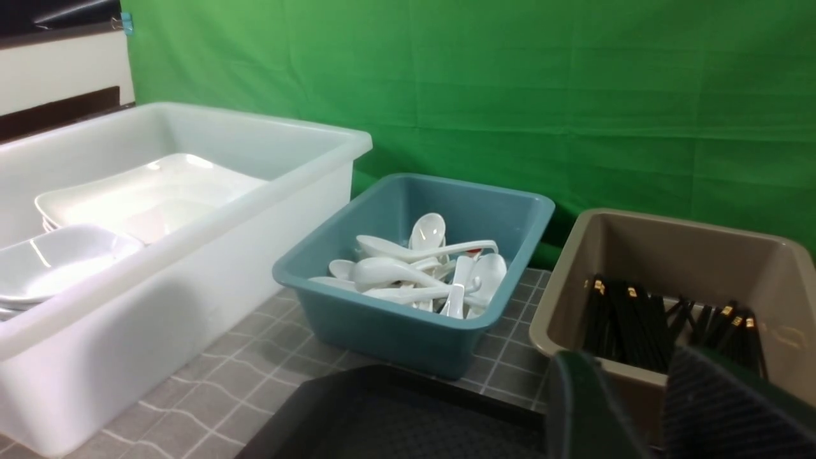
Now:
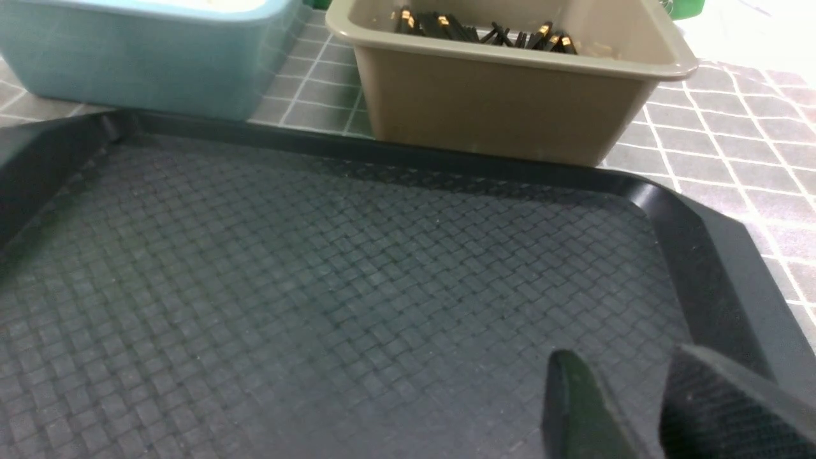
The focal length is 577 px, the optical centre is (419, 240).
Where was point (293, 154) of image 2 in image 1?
[492, 419]
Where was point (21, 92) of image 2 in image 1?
[311, 334]
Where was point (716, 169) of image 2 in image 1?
out of view
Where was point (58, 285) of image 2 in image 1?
out of view
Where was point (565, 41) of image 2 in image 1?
[748, 322]
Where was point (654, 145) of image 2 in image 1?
out of view
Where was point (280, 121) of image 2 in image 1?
[485, 382]
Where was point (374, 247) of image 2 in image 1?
out of view
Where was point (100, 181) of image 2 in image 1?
[356, 425]
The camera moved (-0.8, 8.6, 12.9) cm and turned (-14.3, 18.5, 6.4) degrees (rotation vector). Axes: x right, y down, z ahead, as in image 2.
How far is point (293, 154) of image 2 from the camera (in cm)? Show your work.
Same point in image 1: (492, 419)
Lens distortion: small
Without the rotation = (492, 419) rotated by (14.3, -18.5, -6.4) degrees = (315, 271)
Shift in y = 271 - 154 = 117 px
Pixels from centre = 271 - 240 = 31 px
Depth = (focal length · move down - pixels from centre · move ahead) / shift = (577 · 8.6 - 31 · 12.9) / 117 = (4962.2 - 399.9) / 117 = 4562.3 / 117 = 39.0 cm
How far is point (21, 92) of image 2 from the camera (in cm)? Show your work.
Same point in image 1: (311, 334)
Lens distortion: small
Without the rotation = (311, 334) rotated by (14.3, -18.5, -6.4) degrees = (105, 215)
Shift in y = 215 - 92 = 123 px
Pixels from centre = 215 - 240 = -25 px
Depth = (focal length · move down - pixels from centre · move ahead) / shift = (577 · 8.6 - (-25) · 12.9) / 123 = (4962.2 - (-322.5)) / 123 = 5284.7 / 123 = 43.0 cm
